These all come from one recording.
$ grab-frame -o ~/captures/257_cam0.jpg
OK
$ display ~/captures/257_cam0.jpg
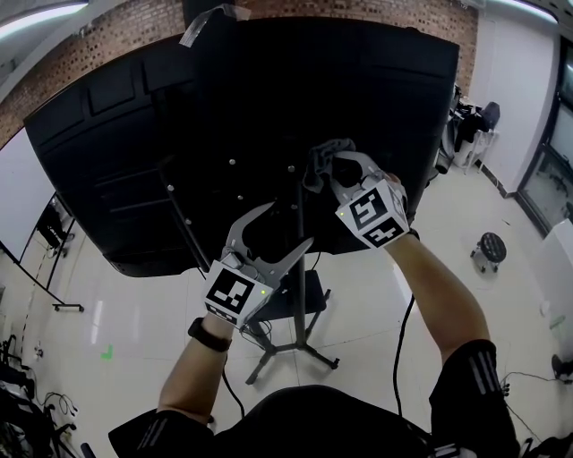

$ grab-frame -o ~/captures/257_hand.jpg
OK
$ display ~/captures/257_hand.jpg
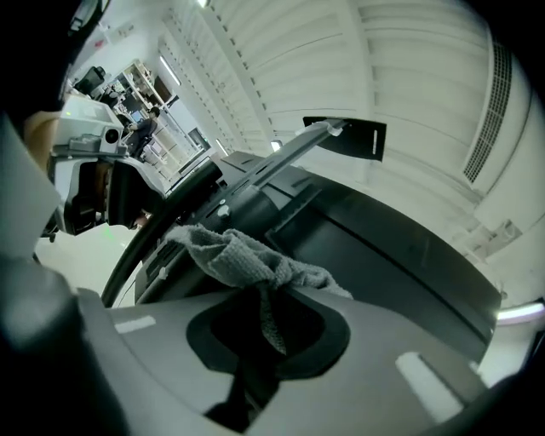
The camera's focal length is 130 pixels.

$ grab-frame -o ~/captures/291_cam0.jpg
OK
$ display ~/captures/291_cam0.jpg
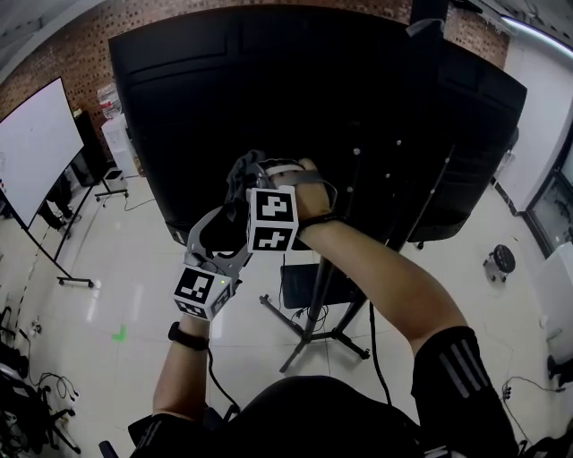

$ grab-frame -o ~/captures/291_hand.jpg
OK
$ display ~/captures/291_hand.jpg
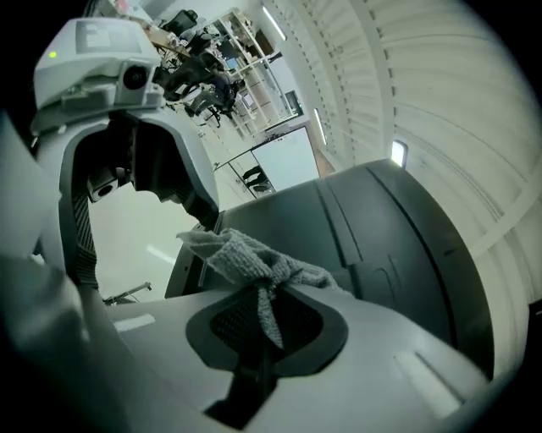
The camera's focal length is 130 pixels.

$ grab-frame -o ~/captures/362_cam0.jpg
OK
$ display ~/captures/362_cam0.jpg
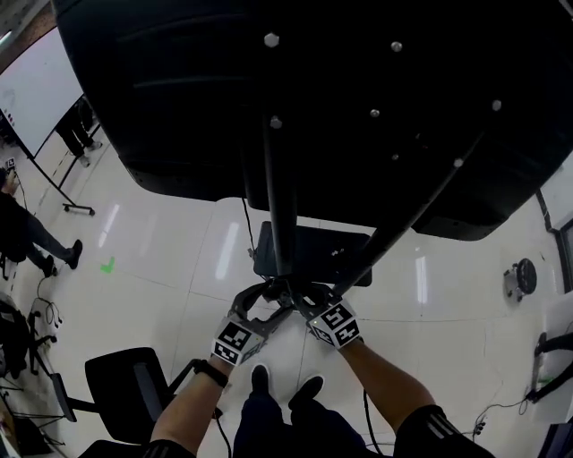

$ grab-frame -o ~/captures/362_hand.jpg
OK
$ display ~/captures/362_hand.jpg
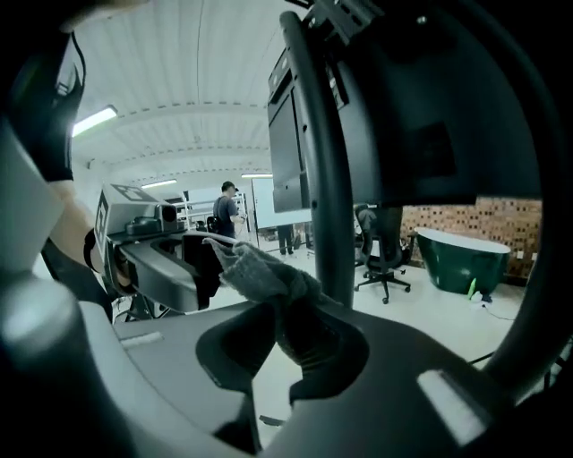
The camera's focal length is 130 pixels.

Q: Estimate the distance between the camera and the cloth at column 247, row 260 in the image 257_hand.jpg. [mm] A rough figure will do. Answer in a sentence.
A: It's roughly 88 millimeters from the lens.
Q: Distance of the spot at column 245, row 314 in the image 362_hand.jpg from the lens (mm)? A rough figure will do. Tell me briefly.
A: Looks like 72 millimeters.
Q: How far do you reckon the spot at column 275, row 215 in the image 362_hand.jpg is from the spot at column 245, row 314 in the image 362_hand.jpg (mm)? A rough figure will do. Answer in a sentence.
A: The distance is about 2399 millimeters.
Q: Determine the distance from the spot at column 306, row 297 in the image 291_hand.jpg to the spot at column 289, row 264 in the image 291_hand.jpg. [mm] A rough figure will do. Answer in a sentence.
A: That's roughly 31 millimeters.
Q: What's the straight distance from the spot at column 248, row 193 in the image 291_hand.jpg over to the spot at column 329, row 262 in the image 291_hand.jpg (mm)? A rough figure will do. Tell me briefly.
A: 3230 millimeters or so.
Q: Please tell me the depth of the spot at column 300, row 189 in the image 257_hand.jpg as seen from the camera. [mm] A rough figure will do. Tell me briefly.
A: About 310 millimeters.
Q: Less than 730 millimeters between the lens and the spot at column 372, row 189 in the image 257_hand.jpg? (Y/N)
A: N
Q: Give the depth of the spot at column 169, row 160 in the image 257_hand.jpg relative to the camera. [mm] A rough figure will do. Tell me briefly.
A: Somewhere near 3380 millimeters.
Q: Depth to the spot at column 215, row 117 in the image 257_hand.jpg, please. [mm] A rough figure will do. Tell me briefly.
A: Estimated at 3313 millimeters.
